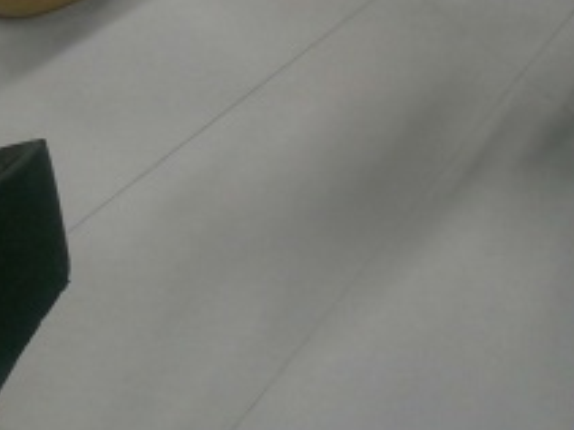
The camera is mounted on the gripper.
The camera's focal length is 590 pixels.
(1) Camera-to-spot at column 131, row 352 range? Use a full sentence.
Solution: The camera sees the spot at column 131, row 352 at a depth of 8 in.
(2) Is the spot at column 205, row 219 less than 19 in out from the lens?
Solution: yep
(3) In terms of distance to the camera, which is greater: the spot at column 303, row 148 or the spot at column 281, row 385? Use a full sentence.
Solution: Of the spot at column 303, row 148 and the spot at column 281, row 385, the more remote from the camera is the spot at column 303, row 148.
